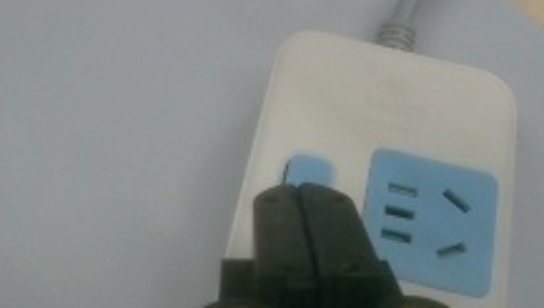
Prompt: Camera distance of the blue socket at pixel x=429, y=221? Roughly is fine.
Response: Its depth is about 14cm.

Prompt: Guess how far the power strip at pixel x=422, y=143 is from the lens. Roughly is fine.
Response: The power strip at pixel x=422, y=143 sits about 15cm away.

Prompt: Give the depth of the small blue switch at pixel x=307, y=166 relative to the camera. Roughly is fine.
Response: The small blue switch at pixel x=307, y=166 sits about 15cm away.

Prompt: From the camera, how far is point x=447, y=103? Roughly is fine.
Response: Around 16cm.

